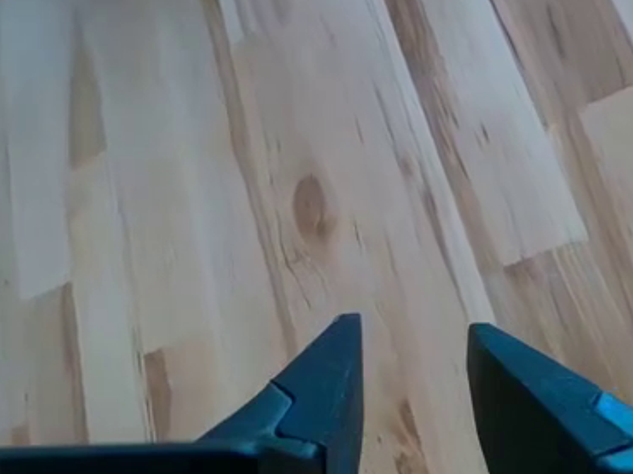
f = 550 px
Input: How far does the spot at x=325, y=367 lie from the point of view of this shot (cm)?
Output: 8.1 centimeters.
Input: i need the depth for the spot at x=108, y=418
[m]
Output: 0.296 meters or so.
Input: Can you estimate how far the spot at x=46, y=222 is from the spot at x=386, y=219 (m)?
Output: Best guess: 0.221 meters.
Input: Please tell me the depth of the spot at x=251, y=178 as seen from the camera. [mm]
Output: About 284 millimeters from the camera.
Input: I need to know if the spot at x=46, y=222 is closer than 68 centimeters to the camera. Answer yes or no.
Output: yes
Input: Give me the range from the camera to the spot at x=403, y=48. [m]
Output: Around 0.257 meters.
